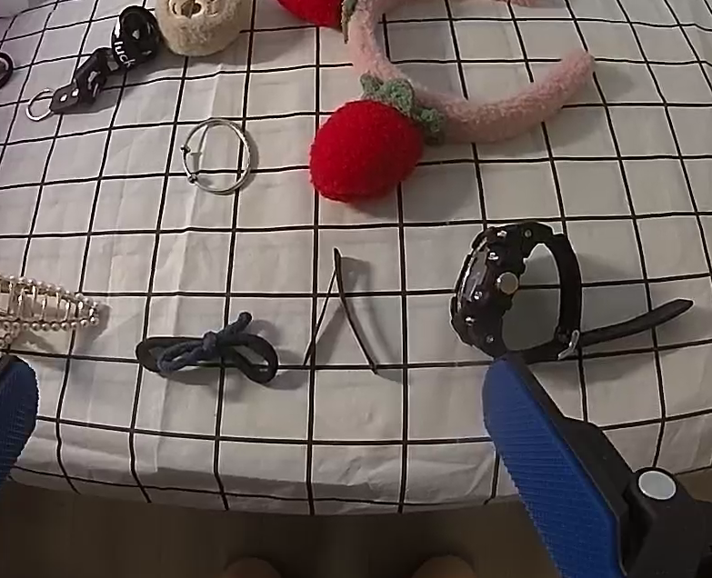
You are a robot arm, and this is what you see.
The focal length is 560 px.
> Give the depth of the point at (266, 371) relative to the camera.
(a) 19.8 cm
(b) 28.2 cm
b
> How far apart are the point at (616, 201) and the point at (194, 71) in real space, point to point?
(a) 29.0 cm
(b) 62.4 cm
a
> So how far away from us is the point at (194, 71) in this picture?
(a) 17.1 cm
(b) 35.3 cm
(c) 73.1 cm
b
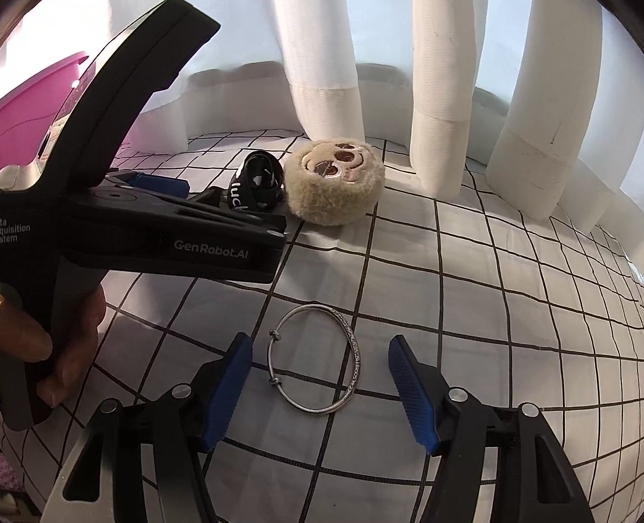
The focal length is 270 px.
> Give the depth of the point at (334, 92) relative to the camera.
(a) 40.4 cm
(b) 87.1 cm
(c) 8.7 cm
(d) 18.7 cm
d
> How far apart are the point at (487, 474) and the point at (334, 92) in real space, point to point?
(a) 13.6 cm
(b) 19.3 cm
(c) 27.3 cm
c
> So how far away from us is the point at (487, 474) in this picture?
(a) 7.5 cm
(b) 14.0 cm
a
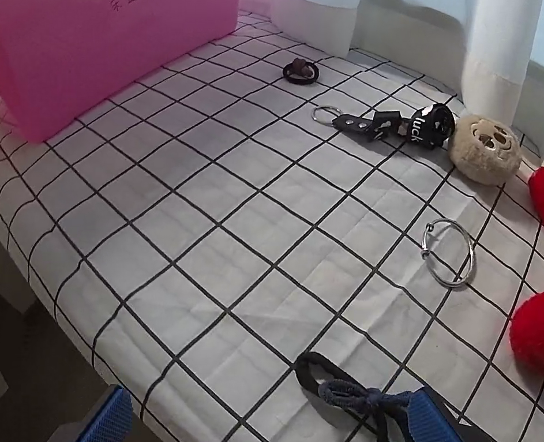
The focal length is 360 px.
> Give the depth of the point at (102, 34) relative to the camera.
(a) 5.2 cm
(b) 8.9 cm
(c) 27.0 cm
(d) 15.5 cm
c
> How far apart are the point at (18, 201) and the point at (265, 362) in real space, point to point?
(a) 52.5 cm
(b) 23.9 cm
b
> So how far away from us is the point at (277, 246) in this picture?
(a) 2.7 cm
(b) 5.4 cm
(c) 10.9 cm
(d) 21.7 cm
d
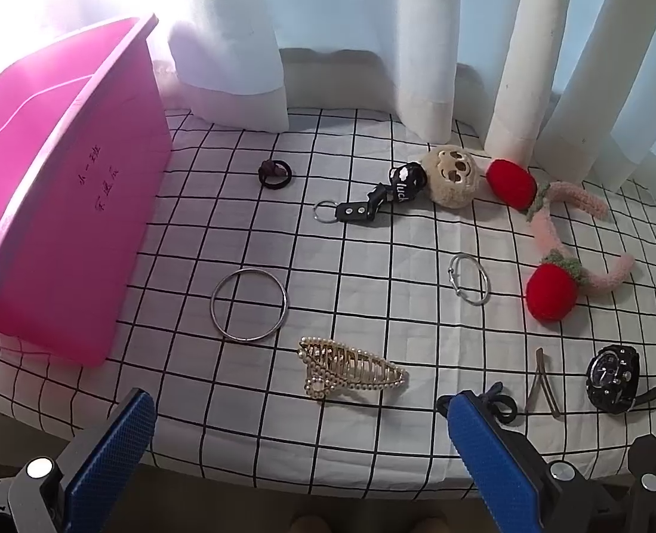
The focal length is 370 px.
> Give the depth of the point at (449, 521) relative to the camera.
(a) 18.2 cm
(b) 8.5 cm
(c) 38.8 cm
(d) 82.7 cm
d
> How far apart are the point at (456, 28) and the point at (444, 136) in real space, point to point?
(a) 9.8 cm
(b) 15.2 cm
b
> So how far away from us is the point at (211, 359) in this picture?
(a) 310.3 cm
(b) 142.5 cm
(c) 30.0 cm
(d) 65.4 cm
c
